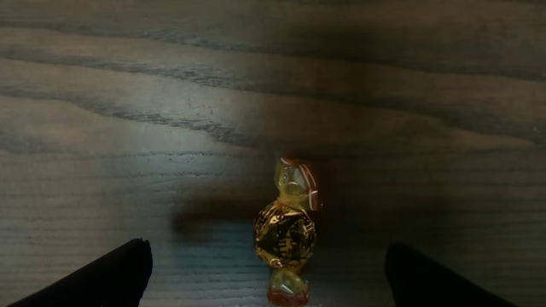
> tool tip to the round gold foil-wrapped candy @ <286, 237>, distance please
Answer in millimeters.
6 mm.
